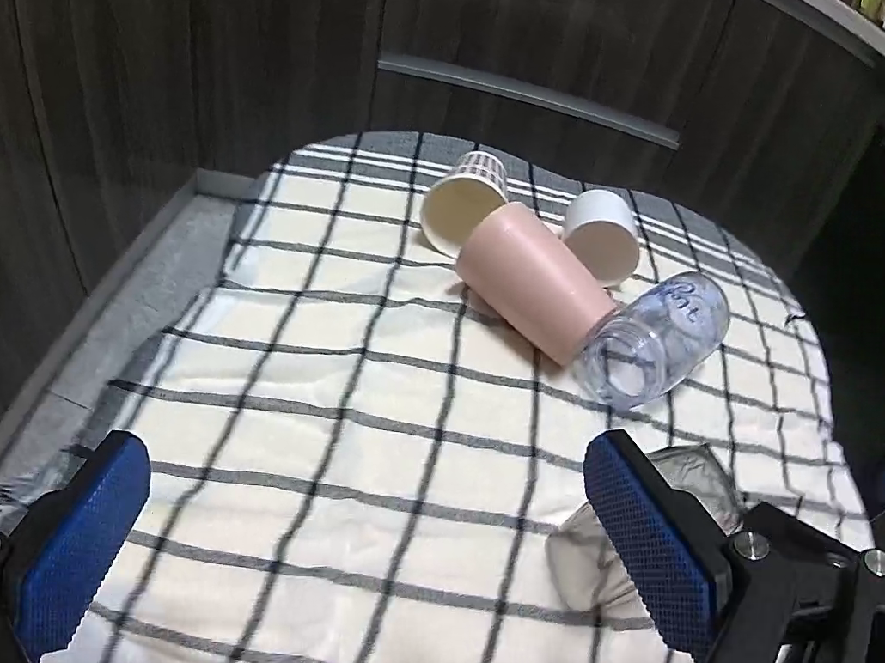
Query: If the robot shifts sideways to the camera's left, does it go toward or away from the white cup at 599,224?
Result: away from
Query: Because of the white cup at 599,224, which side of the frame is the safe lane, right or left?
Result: left
